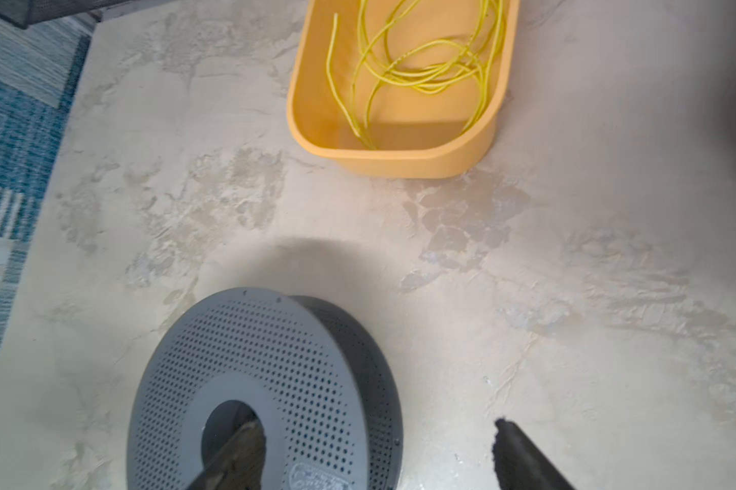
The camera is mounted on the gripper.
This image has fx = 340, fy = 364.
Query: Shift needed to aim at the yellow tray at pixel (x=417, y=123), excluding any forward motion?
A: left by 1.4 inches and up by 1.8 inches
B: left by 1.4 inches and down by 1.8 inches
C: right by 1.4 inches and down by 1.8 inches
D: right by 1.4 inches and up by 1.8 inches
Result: D
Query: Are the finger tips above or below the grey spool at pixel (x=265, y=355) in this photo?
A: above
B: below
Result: B
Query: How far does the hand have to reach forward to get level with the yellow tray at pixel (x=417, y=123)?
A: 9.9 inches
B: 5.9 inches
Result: A
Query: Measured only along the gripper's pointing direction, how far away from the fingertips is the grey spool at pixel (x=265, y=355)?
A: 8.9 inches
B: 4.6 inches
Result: B
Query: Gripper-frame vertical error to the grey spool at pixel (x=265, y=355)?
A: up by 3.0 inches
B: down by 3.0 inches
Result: B
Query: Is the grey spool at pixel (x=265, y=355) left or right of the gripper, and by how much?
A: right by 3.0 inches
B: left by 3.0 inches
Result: B
